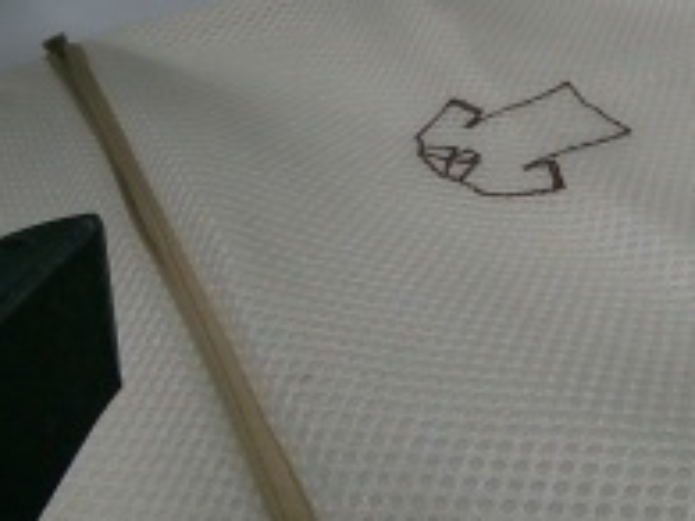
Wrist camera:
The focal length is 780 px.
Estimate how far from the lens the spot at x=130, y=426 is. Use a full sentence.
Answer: From where the picture was taken, the spot at x=130, y=426 is about 0.186 m away.
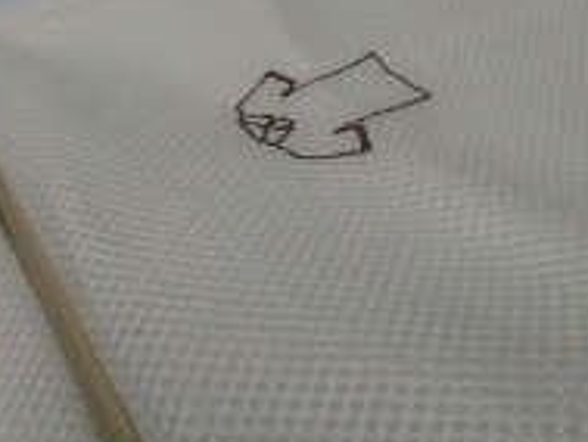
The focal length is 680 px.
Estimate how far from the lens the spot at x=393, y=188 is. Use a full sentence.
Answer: From where the picture was taken, the spot at x=393, y=188 is about 0.212 m away.
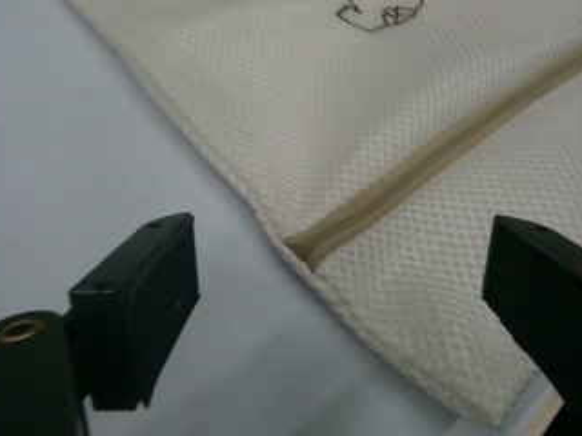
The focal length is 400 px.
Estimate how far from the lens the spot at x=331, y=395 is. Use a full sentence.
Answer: From where the picture was taken, the spot at x=331, y=395 is about 0.124 m away.
